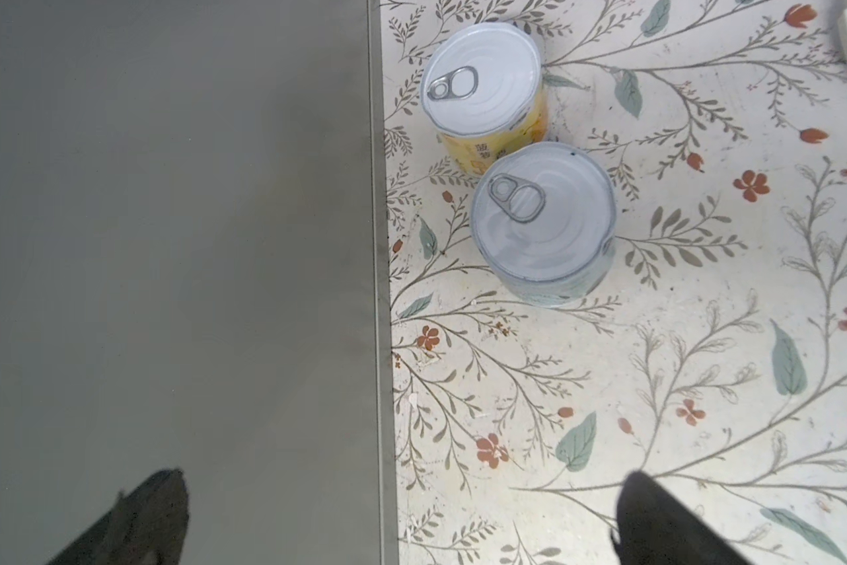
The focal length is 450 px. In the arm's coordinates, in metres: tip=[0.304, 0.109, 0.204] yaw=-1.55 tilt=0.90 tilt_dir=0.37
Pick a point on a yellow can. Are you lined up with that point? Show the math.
Yellow can: pixel (483, 98)
Where the gripper would land, going straight down: (527, 448)
Gap right in the picture ≈ 0.003 m
Gap up in the picture ≈ 0.186 m
Picture right, in the arm's axes = (cos(yaw), sin(yaw)) = (cos(-1.55), sin(-1.55)) = (0.021, -1.000)
Picture up, in the arm's axes = (-sin(yaw), cos(yaw)) = (1.000, 0.021)
Move = gap right × picture right + gap up × picture up = 0.003 × (0.021, -1.000) + 0.186 × (1.000, 0.021) = (0.186, 0.001) m
Goal = tip + move = (0.304, 0.109) + (0.186, 0.001) = (0.490, 0.110) m
Length of the move = √(0.186² + 0.001²) = 0.186 m
Lined up (within 0.02 m)? 0.186 ≥ 0.02, so no
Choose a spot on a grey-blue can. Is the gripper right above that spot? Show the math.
Grey-blue can: pixel (546, 220)
Where the gripper would land, going straight down: (527, 448)
Gap right in the picture ≈ 0.029 m
Gap up in the picture ≈ 0.106 m
Picture right, in the arm's axes = (cos(yaw), sin(yaw)) = (cos(-1.55), sin(-1.55)) = (0.021, -1.000)
Picture up, in the arm's axes = (-sin(yaw), cos(yaw)) = (1.000, 0.021)
Move = gap right × picture right + gap up × picture up = 0.029 × (0.021, -1.000) + 0.106 × (1.000, 0.021) = (0.107, -0.027) m
Goal = tip + move = (0.304, 0.109) + (0.107, -0.027) = (0.411, 0.082) m
Length of the move = √(0.107² + (-0.027)²) = 0.110 m
Lined up (within 0.02 m)? 0.110 ≥ 0.02, so no
